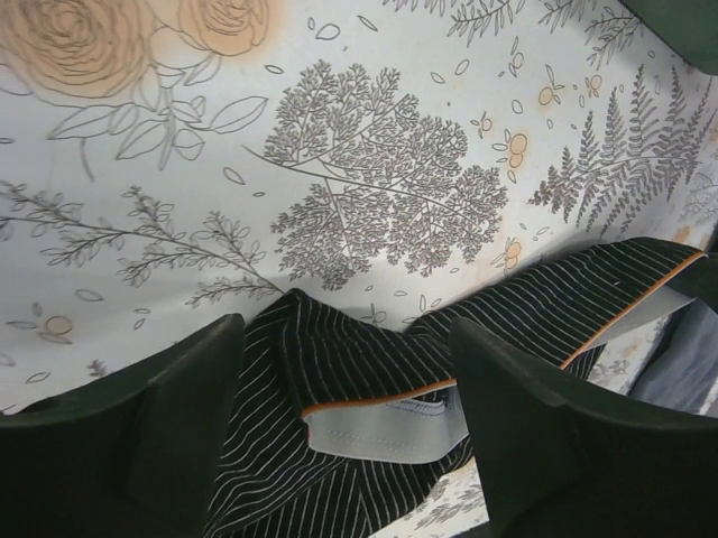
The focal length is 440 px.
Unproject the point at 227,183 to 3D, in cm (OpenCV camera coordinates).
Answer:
(-4.2, -3.1, 15.0)

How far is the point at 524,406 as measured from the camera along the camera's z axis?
0.087 metres

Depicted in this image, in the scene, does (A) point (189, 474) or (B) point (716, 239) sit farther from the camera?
(B) point (716, 239)

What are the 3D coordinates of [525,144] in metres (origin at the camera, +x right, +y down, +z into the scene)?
(0.084, -0.062, 0.208)

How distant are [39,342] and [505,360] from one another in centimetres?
14.5

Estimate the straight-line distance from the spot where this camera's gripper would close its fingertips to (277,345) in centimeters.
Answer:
3.5

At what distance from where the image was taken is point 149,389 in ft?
0.275

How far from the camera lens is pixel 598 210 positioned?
26.2cm

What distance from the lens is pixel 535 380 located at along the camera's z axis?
0.089 meters

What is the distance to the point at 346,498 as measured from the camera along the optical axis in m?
0.208

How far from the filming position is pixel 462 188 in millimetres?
202

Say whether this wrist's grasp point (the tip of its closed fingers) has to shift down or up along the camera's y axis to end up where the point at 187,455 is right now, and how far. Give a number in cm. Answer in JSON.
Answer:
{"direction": "down", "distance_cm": 2.4}

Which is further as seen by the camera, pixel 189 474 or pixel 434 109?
pixel 434 109

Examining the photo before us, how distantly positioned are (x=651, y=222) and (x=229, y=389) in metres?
0.302

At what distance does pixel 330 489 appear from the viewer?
8.17 inches

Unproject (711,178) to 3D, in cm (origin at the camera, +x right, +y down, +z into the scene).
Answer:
(25.8, -6.7, 31.1)

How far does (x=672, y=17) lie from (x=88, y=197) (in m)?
0.244

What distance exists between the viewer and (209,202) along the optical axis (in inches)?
5.92

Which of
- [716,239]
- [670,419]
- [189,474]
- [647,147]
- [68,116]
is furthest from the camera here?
[716,239]

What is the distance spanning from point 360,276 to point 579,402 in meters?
0.127

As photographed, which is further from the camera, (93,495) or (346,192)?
(346,192)

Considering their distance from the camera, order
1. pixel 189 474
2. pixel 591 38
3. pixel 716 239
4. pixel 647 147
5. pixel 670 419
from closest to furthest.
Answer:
pixel 670 419, pixel 189 474, pixel 591 38, pixel 647 147, pixel 716 239

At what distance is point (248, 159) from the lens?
15.0 cm

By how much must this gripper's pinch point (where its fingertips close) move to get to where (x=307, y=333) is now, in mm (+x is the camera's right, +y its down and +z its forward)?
(-15, 5, 22)

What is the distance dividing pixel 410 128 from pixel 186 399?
13.0cm

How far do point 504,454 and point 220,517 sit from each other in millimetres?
139

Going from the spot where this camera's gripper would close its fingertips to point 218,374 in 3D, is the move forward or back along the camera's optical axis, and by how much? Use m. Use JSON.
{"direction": "back", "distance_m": 0.028}
